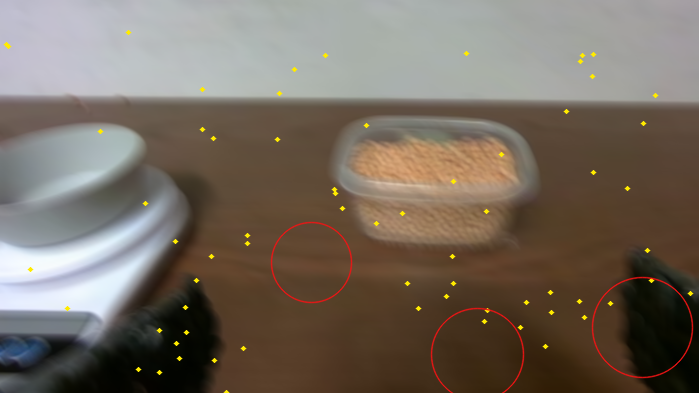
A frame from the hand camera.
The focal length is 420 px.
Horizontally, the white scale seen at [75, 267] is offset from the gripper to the left.
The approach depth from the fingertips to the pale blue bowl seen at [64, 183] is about 24.2 cm.
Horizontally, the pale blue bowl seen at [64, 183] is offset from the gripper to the left.
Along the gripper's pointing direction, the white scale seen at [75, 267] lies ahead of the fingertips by 15.7 cm.
